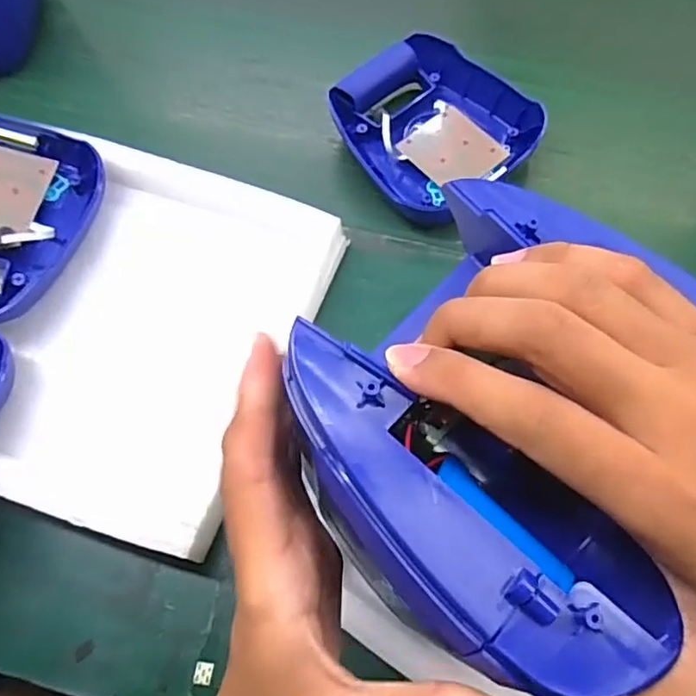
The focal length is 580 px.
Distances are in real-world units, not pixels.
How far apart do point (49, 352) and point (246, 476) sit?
1.147ft

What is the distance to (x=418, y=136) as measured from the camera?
1.819 ft

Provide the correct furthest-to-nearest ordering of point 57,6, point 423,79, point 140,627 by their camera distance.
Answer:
point 57,6 > point 423,79 > point 140,627

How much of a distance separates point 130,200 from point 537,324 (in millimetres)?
436

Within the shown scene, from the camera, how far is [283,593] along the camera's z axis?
0.676 feet

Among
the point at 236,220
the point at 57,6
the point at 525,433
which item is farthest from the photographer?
the point at 57,6

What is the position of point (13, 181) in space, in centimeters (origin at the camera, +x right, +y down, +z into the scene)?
(-28.1, -14.1, 51.7)

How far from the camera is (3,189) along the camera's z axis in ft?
1.683

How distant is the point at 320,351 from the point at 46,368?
14.23 inches

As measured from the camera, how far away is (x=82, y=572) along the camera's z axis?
16.78 inches

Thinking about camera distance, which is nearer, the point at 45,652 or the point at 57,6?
the point at 45,652

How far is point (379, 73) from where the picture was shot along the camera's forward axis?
57.0cm

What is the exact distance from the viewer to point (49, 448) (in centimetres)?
45.3

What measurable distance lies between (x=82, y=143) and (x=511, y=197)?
41.7cm

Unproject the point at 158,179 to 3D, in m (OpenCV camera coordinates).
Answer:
(-0.163, -0.146, 0.518)

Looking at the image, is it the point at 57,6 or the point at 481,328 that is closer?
the point at 481,328

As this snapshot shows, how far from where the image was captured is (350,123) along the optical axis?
563mm

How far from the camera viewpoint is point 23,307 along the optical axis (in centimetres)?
47.8

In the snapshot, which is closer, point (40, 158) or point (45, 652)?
point (45, 652)

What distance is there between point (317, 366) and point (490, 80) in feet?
1.543

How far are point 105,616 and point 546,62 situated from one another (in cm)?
102.1

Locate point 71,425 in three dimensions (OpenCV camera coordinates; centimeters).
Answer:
(-21.3, 6.0, 46.8)

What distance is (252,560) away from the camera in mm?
209
